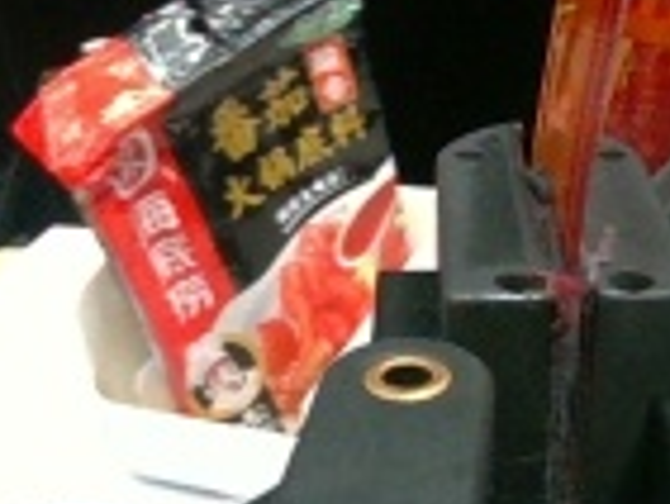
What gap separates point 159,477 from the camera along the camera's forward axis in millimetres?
479

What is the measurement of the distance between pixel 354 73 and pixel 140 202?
0.11 meters

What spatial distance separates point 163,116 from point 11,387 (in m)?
0.24

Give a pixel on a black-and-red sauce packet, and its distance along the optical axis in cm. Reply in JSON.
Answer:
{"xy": [244, 183], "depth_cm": 42.9}

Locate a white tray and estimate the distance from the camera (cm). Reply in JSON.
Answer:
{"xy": [116, 373], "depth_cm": 47.9}

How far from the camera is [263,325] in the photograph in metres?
0.45

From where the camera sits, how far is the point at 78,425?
1.740 feet

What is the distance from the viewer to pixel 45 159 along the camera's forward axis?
372 mm

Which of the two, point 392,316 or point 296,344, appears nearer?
point 392,316

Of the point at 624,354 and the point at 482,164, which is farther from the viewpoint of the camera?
the point at 482,164

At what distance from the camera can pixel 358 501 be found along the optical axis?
62 mm

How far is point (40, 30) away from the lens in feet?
4.93

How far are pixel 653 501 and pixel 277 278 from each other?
36.8cm

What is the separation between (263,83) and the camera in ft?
1.38

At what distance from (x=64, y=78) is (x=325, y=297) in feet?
0.48

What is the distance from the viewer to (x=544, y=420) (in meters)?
0.08

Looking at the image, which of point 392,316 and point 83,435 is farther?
point 83,435

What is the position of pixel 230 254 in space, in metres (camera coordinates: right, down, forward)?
(-0.042, 0.000, 0.433)

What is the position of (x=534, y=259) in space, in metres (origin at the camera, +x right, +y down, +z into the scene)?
(0.017, 0.001, 0.086)
